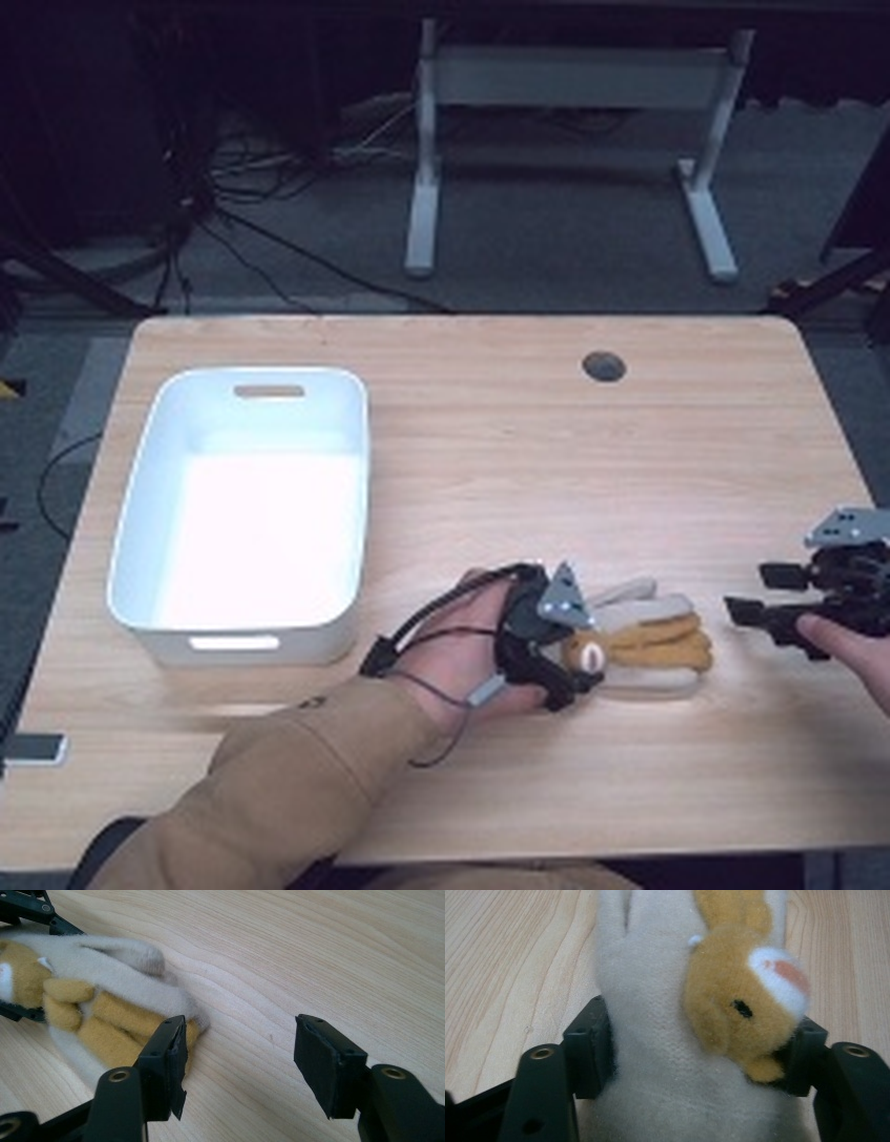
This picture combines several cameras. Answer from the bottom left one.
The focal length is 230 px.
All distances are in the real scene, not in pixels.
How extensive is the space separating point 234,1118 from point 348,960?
15.1 cm

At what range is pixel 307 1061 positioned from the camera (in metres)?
0.09

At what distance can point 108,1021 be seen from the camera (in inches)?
5.78

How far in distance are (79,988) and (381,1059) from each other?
19.9 centimetres

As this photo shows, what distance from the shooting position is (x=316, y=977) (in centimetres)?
17.9

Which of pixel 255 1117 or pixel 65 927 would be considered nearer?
pixel 255 1117

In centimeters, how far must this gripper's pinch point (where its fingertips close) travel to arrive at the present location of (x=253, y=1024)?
5.6

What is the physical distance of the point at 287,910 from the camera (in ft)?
0.69

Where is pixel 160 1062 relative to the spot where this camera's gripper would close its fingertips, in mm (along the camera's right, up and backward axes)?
(-27, -6, 43)

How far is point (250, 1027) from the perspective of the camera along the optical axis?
0.543 feet

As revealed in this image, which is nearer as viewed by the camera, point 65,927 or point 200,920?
point 65,927

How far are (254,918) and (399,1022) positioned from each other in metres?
0.14

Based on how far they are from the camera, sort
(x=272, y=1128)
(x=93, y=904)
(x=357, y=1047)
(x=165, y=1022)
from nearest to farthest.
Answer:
(x=357, y=1047), (x=165, y=1022), (x=272, y=1128), (x=93, y=904)

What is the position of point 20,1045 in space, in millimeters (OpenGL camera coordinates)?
(-154, -22, -173)

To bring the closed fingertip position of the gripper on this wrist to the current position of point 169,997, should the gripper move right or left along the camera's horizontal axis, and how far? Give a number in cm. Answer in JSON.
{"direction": "left", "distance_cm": 4.1}

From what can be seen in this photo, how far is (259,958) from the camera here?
19.1 cm

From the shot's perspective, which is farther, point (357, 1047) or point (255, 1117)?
point (255, 1117)

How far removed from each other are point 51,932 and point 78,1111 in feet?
0.53

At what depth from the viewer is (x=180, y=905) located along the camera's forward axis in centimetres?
22.4

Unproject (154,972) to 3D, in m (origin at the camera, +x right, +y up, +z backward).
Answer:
(-0.046, 0.030, -0.155)

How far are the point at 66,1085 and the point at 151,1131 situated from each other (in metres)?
0.07

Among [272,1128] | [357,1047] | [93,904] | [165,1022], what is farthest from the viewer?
[93,904]

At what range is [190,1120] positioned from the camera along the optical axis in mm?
141

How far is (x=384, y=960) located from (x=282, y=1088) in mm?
134

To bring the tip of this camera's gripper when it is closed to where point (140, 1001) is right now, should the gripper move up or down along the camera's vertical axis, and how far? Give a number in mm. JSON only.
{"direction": "up", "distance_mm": 18}

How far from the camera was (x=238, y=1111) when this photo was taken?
0.14 m

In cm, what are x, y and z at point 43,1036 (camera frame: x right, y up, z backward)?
(-13.8, -1.5, -17.5)
